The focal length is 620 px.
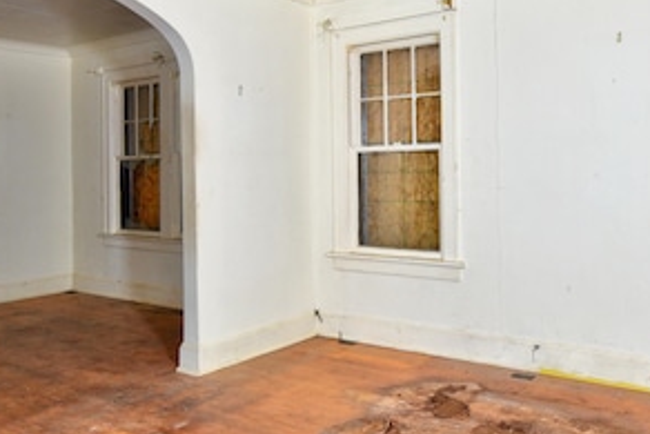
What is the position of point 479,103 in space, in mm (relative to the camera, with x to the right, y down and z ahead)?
(1079, -792, 4150)

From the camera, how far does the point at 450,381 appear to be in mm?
3920

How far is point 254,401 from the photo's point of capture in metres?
3.71

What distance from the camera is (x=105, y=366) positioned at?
449 cm

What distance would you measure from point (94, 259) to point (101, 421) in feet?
12.7

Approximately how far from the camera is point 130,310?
626 cm

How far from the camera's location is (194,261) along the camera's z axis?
4.23 m

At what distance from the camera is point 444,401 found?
3592 millimetres

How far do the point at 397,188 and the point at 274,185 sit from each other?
95 cm

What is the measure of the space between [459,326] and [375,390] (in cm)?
89

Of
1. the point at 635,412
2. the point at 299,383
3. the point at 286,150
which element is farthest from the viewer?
the point at 286,150

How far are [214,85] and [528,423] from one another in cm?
288

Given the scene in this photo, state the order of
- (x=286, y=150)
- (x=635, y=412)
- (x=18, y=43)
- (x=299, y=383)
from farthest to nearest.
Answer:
(x=18, y=43)
(x=286, y=150)
(x=299, y=383)
(x=635, y=412)

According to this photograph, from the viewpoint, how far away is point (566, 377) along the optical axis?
12.7ft

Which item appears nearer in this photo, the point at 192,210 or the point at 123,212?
the point at 192,210

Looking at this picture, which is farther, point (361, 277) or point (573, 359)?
point (361, 277)

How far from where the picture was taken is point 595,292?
12.4 feet

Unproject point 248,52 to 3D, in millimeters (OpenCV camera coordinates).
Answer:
(-550, -1222, 4495)

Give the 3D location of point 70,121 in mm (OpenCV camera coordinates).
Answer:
(-2872, -1116, 7160)

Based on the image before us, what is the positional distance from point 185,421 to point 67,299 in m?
3.93

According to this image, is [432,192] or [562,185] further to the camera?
[432,192]

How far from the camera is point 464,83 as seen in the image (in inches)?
166

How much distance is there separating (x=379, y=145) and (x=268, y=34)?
1207mm
